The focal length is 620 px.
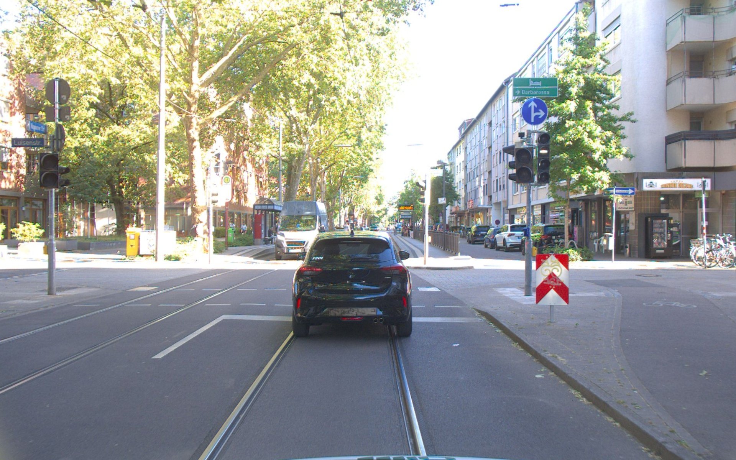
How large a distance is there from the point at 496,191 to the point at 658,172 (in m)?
40.7

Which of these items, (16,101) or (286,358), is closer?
(286,358)

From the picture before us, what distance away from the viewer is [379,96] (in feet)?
179

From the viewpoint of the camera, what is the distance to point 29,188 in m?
45.0

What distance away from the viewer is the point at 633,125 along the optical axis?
3031 cm

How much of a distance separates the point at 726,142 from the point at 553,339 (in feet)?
79.3

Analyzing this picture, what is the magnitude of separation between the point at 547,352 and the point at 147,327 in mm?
5952

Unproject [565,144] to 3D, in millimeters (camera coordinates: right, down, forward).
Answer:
(8648, -3528, 28013)

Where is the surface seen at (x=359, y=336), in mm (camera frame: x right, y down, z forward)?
(-196, 1438, 8497)

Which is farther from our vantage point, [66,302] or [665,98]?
[665,98]

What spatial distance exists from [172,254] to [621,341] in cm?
2316

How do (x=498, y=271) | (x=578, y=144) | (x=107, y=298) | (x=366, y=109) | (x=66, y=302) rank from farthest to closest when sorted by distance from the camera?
(x=366, y=109), (x=578, y=144), (x=498, y=271), (x=107, y=298), (x=66, y=302)

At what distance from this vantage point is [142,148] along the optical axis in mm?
44601

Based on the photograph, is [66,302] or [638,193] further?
[638,193]

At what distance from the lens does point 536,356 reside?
7438mm

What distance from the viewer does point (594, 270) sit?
20684mm

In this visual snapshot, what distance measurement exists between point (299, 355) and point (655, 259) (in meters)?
22.7

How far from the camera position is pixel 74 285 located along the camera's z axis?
16663 millimetres

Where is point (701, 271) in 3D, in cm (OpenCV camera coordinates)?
(1067, 140, 2016)

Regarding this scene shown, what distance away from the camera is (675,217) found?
99.6 ft

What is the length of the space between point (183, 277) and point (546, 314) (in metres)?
12.5

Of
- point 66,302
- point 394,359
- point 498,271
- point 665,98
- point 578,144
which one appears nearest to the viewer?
point 394,359

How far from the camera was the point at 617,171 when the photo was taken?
27290 mm
